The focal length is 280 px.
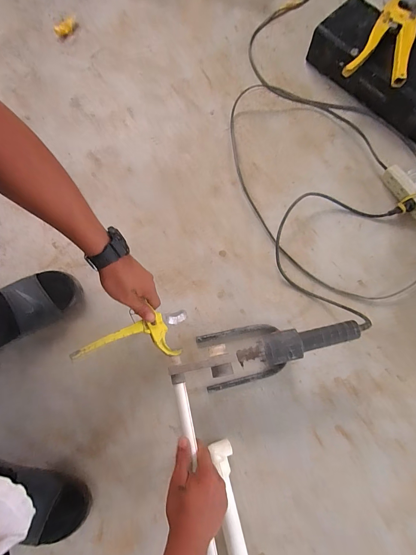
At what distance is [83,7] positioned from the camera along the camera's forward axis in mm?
826

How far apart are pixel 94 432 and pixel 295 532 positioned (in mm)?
409

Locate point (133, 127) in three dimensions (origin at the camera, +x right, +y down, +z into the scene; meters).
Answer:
(-0.180, -0.354, 0.711)

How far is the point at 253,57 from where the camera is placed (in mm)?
770

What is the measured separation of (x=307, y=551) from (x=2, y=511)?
507 millimetres

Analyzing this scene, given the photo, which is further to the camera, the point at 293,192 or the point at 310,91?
the point at 310,91

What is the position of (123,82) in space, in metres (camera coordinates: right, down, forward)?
(-0.213, -0.482, 0.755)

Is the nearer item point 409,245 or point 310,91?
point 409,245

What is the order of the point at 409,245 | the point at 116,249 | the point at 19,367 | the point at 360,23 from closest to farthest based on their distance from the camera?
the point at 116,249
the point at 19,367
the point at 409,245
the point at 360,23

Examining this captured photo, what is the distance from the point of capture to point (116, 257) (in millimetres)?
431

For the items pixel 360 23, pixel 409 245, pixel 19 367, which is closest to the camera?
pixel 19 367

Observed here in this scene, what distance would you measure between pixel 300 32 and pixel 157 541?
1238 mm

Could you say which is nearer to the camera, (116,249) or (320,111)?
(116,249)

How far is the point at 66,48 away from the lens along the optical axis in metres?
0.779

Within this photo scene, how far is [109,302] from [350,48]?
783mm

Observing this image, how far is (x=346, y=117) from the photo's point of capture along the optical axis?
734 mm

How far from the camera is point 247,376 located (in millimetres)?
542

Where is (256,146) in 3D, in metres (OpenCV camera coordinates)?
(0.113, -0.305, 0.707)

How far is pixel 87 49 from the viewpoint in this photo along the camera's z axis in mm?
781

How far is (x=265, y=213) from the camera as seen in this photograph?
65.2 cm

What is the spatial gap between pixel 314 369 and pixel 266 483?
0.233m

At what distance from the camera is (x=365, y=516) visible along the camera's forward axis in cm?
47.8

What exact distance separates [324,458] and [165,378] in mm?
336
